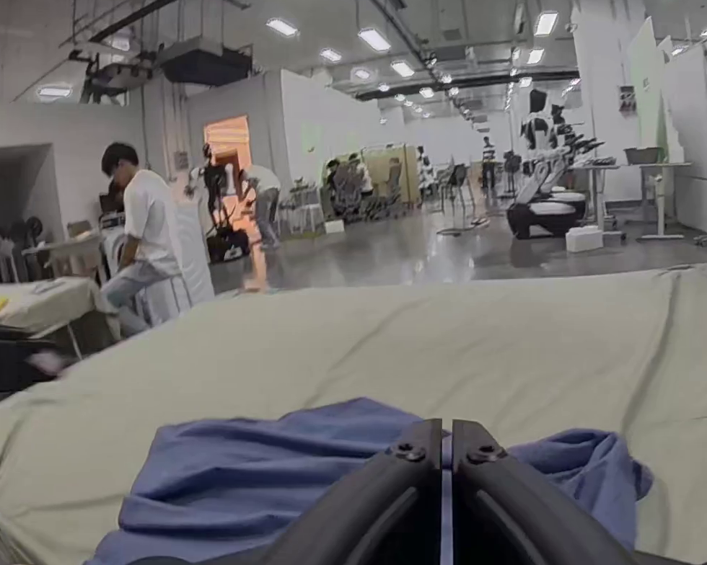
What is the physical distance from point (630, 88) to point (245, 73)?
6918 millimetres

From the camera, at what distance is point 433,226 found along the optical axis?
5727mm

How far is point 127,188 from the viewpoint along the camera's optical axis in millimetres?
2020

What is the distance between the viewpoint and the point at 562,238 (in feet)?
12.262

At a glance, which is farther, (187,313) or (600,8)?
(600,8)

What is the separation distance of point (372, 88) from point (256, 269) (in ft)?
18.720

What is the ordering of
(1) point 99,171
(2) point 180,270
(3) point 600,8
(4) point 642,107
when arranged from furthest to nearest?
(1) point 99,171
(3) point 600,8
(4) point 642,107
(2) point 180,270

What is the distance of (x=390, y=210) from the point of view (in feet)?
24.541

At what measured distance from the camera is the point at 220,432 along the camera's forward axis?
605 millimetres

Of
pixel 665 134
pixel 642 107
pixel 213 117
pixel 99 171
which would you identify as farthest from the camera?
pixel 213 117

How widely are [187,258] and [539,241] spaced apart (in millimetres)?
3269

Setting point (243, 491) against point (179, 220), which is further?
point (179, 220)

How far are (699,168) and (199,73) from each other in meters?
7.889

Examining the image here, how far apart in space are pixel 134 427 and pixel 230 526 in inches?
13.84

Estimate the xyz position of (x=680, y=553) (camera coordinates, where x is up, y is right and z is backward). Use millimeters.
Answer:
(-259, 274, -234)

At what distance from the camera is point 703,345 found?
0.546 m

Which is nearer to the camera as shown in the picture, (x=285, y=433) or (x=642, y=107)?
(x=285, y=433)

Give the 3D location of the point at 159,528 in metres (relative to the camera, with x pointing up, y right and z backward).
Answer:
(-0.270, -0.231, -0.383)

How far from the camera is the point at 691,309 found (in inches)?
27.15

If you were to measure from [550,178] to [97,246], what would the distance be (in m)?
4.268

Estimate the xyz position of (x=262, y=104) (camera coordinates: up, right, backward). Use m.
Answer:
(3.335, -1.867, -7.345)

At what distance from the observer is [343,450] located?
511 millimetres

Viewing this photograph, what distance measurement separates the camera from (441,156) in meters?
7.638
